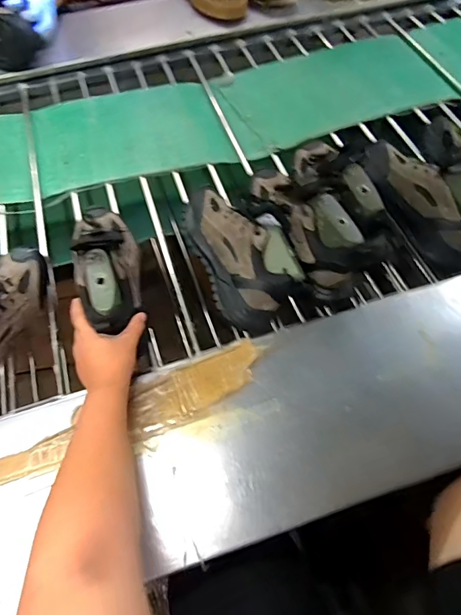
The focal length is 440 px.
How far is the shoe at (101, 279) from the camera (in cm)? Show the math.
Edge pixels: (99, 208), (115, 335)
Physical size across the line of sight ≈ 19.4 cm
Size in pixels = √((115 − 99)² + (335 − 208)²) = 128 px
Distance = focal length × physical size / size in pixels = 440 × 19.4 / 128 = 66.7 cm
